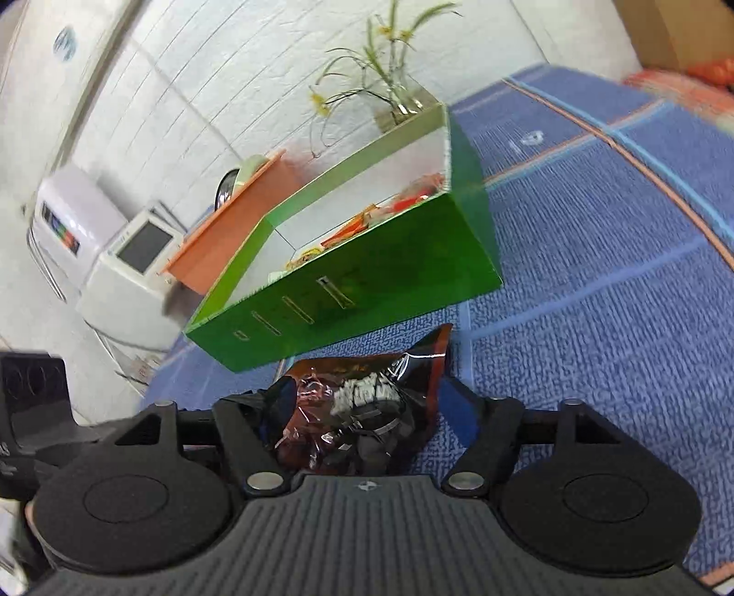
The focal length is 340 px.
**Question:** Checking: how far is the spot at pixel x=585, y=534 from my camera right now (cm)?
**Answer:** Roughly 3.7 centimeters.

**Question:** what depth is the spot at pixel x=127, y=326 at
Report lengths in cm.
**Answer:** Approximately 80.0 centimeters.

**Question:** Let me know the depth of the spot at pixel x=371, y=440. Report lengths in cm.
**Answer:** 13.5 centimeters from the camera.

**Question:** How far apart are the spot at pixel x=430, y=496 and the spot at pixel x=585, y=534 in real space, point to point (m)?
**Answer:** I get 0.029 meters.

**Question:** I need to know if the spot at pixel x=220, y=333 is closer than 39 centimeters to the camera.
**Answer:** Yep.

